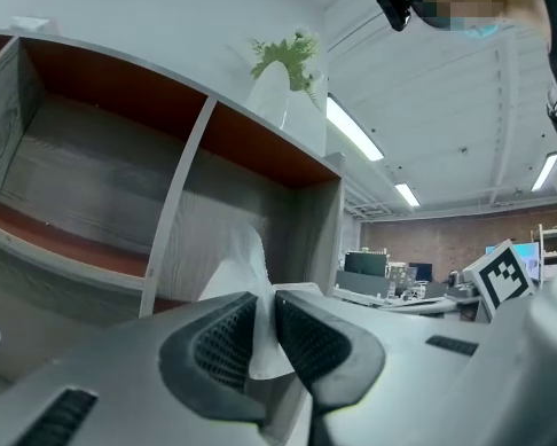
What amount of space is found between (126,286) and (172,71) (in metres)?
0.22

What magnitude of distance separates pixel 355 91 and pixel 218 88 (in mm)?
1933

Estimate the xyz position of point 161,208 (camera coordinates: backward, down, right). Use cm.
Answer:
(-23.3, -2.1, -18.1)

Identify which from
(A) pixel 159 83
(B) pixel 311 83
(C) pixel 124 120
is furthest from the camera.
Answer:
(B) pixel 311 83

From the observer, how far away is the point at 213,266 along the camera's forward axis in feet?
0.94

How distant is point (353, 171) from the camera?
3102 mm

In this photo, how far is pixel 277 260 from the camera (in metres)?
0.36

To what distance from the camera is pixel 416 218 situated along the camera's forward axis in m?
3.99

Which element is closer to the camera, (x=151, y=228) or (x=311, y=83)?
(x=151, y=228)

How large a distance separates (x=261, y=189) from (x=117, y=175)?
259 millimetres

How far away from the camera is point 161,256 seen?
0.13 meters

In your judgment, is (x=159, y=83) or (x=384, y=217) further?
(x=384, y=217)

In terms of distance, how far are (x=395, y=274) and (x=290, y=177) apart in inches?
88.91

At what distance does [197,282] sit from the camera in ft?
0.88

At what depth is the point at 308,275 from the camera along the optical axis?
31.4 cm

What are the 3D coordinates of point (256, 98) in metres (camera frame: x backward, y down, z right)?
(-0.241, -0.205, -0.034)

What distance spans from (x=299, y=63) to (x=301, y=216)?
335 millimetres

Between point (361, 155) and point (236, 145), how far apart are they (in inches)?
113.24

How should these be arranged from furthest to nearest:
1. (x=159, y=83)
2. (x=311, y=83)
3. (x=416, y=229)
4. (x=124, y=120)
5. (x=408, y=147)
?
1. (x=416, y=229)
2. (x=408, y=147)
3. (x=311, y=83)
4. (x=124, y=120)
5. (x=159, y=83)

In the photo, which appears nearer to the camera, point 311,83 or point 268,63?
point 268,63

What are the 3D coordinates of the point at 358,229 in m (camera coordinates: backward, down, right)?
(-4.950, 0.224, 2.365)

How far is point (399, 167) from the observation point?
8.870ft

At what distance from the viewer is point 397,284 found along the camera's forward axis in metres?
1.88
